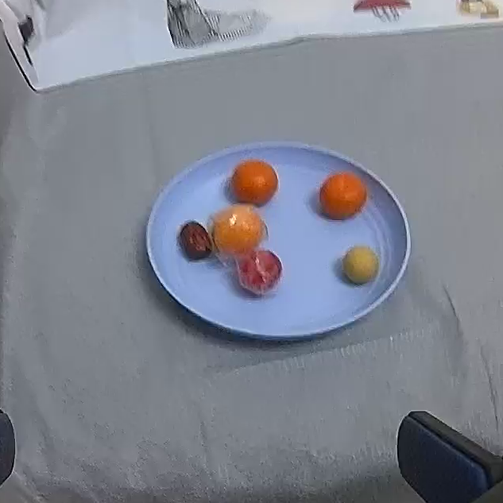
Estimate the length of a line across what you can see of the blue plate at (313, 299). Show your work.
Physical size ≈ 20.1 cm
Edges: (146, 241), (410, 241)
Size in the image = 410 - 146 = 264 px
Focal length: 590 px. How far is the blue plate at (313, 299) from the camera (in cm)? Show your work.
Distance from the camera = focal length · physical size / size in the image = 590 · 20.1 / 264 = 44.9 cm
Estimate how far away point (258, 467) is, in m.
0.356
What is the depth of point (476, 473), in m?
0.098
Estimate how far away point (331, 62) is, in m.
0.626
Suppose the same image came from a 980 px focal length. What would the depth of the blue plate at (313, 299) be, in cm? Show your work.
Distance from the camera = focal length · physical size / size in the image = 980 · 20.1 / 264 = 74.6 cm
